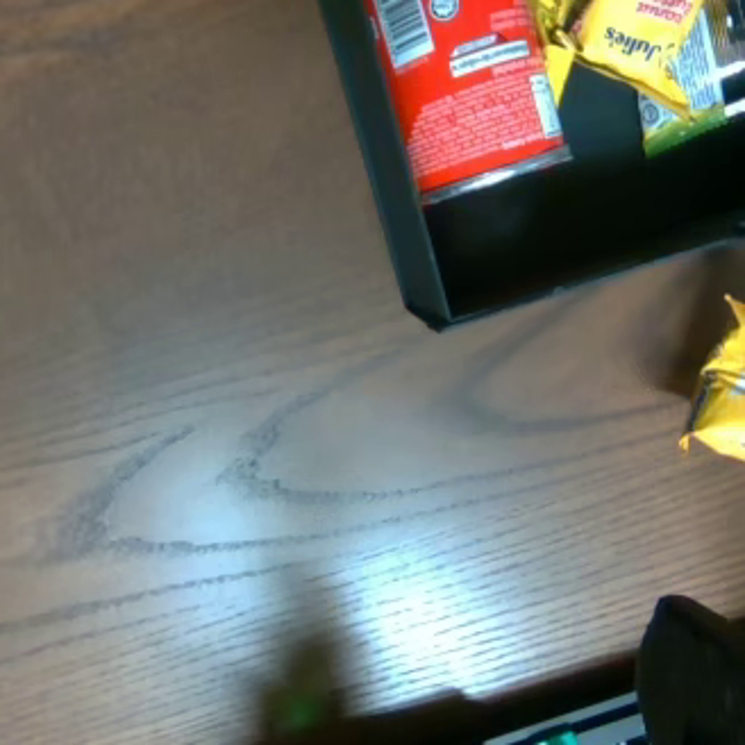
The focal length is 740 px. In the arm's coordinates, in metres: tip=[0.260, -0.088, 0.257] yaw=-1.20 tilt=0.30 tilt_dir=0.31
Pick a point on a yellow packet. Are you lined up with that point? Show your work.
Yellow packet: pixel (641, 14)
Spot straight below the gripper: (284, 350)
Offset right in the image ≈ 0.137 m
Offset up in the image ≈ 0.141 m
Image right, in the arm's axes = (cos(yaw), sin(yaw)) = (cos(-1.20), sin(-1.20)) = (0.362, -0.932)
Image up, in the arm's axes = (-sin(yaw), cos(yaw)) = (0.932, 0.362)
Move = offset right × image right + offset up × image up = 0.137 × (0.362, -0.932) + 0.141 × (0.932, 0.362) = (0.181, -0.077) m
New position = tip + move = (0.260, -0.088) + (0.181, -0.077) = (0.441, -0.165) m
Distance to move = √(0.181² + (-0.077)²) = 0.197 m
Lined up (within 0.02 m)? 0.197 ≥ 0.02, so no
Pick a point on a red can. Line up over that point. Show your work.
Red can: pixel (459, 46)
Spot straight below the gripper: (284, 350)
Offset right in the image ≈ 0.063 m
Offset up in the image ≈ 0.123 m
Image right, in the arm's axes = (cos(yaw), sin(yaw)) = (cos(-1.20), sin(-1.20)) = (0.362, -0.932)
Image up, in the arm's axes = (-sin(yaw), cos(yaw)) = (0.932, 0.362)
Move = offset right × image right + offset up × image up = 0.063 × (0.362, -0.932) + 0.123 × (0.932, 0.362) = (0.137, -0.014) m
New position = tip + move = (0.260, -0.088) + (0.137, -0.014) = (0.397, -0.102) m
Distance to move = √(0.137² + (-0.014)²) = 0.138 m
Lined up to begin with (within 0.02 m)? 0.138 ≥ 0.02, so no
